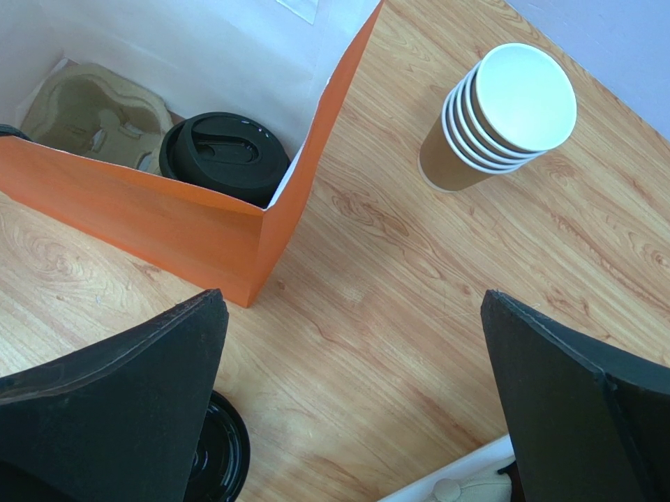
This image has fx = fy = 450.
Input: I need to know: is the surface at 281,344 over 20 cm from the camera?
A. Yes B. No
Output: A.
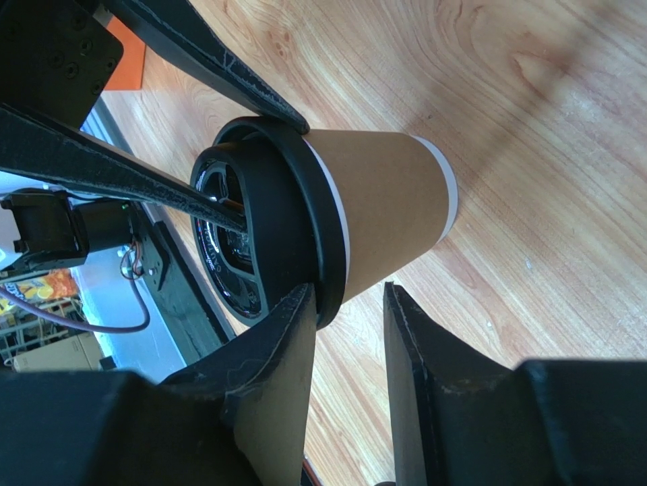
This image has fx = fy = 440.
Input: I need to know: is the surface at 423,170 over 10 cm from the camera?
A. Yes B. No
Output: A.
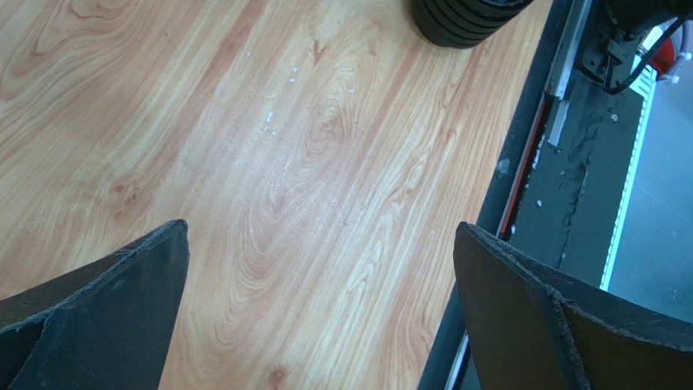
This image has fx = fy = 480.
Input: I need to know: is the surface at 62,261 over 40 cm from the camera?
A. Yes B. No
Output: B.
